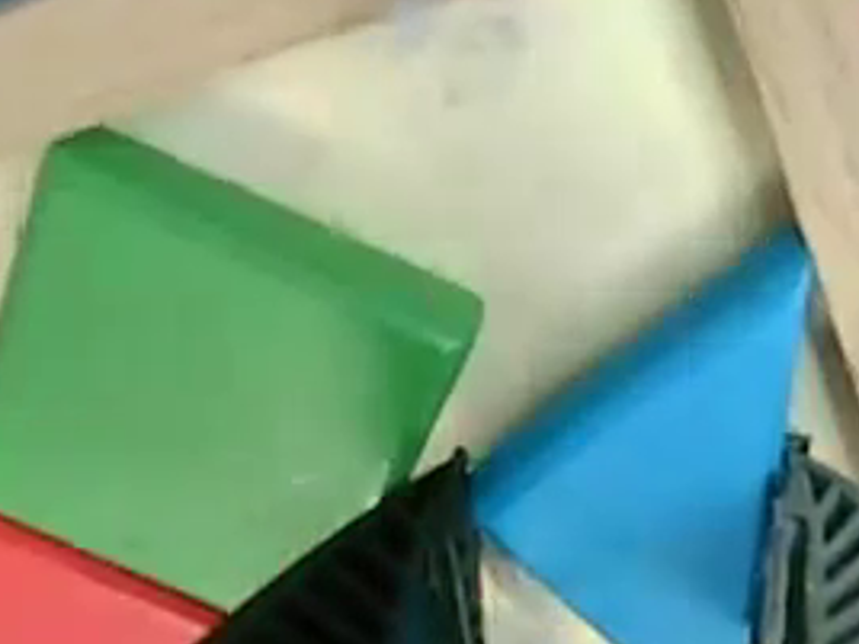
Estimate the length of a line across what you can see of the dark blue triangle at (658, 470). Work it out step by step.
Actual span ≈ 2.3 cm
Opposite edges: (500, 445), (769, 489)
Span in pixels = √((769 − 500)² + (489 − 445)²) = 273 px
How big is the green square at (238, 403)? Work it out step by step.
Actual span ≈ 3.5 cm
Opposite edges: (4, 299), (402, 476)
Span in pixels = √((402 − 4)² + (476 − 299)²) = 436 px
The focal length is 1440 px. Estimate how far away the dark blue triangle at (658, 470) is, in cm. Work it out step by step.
Distance = focal length × actual span ÷ span in pixels = 1440 × 2.3 ÷ 273 = 12.1 cm
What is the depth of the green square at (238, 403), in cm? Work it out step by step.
Distance = focal length × actual span ÷ span in pixels = 1440 × 3.5 ÷ 436 = 11.6 cm
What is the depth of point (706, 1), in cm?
10.6
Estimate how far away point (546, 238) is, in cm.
11.7
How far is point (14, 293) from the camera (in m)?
0.117
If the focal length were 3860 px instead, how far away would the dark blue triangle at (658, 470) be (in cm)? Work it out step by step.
Distance = focal length × actual span ÷ span in pixels = 3860 × 2.3 ÷ 273 = 32.5 cm
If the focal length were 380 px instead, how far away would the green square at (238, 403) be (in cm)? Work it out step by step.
Distance = focal length × actual span ÷ span in pixels = 380 × 3.5 ÷ 436 = 3.1 cm
